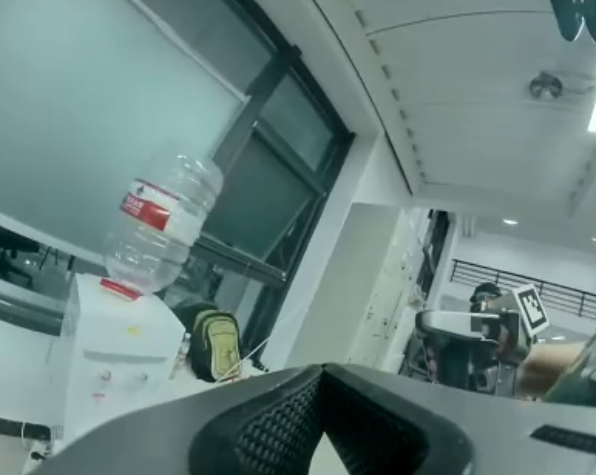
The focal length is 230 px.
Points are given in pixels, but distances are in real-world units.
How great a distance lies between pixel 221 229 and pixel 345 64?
1445mm

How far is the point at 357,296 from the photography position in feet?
4.690

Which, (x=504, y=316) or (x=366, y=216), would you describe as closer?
(x=504, y=316)

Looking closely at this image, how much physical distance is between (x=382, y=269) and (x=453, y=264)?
6055mm

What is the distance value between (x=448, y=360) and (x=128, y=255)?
2.345ft

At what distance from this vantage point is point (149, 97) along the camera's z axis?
0.998 meters

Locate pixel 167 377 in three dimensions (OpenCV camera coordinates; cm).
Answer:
(-40.9, 42.2, 59.9)

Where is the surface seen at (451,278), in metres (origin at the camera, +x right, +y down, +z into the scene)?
(4.408, 1.131, 5.817)

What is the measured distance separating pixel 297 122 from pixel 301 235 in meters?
0.906

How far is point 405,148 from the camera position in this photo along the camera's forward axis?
7.283ft

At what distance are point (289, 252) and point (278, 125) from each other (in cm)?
97.6

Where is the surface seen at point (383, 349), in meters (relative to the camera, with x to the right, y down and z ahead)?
(0.725, 0.952, 1.765)

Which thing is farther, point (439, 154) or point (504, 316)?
point (439, 154)

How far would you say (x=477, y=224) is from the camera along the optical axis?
17.906 ft

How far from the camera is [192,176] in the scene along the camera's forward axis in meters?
0.626

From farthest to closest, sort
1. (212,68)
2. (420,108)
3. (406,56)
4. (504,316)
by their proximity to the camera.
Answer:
(420,108)
(406,56)
(212,68)
(504,316)

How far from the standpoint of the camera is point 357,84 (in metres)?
1.593

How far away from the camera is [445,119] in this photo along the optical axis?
1732 mm

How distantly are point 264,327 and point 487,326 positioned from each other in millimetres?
1701

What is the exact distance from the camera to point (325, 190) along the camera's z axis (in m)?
1.937

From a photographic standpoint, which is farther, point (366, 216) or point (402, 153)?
point (402, 153)

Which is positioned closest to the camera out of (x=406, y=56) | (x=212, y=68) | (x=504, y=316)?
(x=504, y=316)

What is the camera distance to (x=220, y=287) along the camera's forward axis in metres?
1.675
